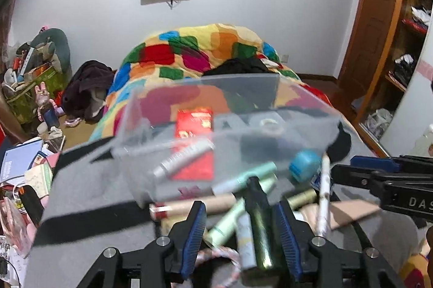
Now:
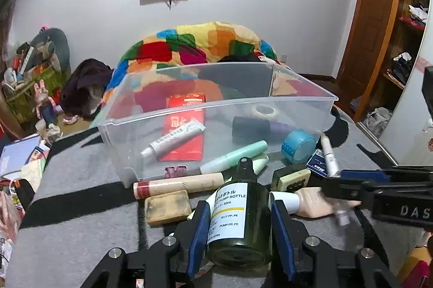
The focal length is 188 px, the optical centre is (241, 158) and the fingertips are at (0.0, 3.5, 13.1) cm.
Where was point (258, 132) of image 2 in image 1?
[266, 150]
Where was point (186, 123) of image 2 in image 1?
[196, 141]
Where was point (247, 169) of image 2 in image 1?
[256, 188]
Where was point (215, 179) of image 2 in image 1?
[227, 200]
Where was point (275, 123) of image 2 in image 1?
[282, 141]
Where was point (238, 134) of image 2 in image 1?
[247, 152]
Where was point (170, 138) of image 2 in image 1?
[181, 157]
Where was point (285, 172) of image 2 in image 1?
[292, 192]
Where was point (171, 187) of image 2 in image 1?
[187, 209]
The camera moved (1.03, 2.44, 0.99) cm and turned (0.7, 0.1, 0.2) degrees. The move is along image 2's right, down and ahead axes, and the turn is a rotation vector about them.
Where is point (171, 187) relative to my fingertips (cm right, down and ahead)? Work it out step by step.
In image 1: (187, 209)
Lens distortion: small
Without the rotation = (187, 209) rotated by (-0.7, -0.1, -0.2) degrees = (187, 212)
Shift in y = 212 - 187 = 25 px
Pixels from centre = 212 - 158 = 54 px
Depth = (focal length * move down - pixels from centre * move ahead) / shift = (188 * 2.44 - 54 * 0.99) / 25 = (458.72 - 53.46) / 25 = 405.26 / 25 = 16.2 cm
Right of the camera: about -6.4 cm
Down from the camera: about 2.7 cm
From the fingertips = (right, down, depth) - fingertips = (-6.4, 2.7, 16.2) - (0.0, 3.5, 13.1) = (-6.4, -0.8, 3.1) cm
Between the fingers? no
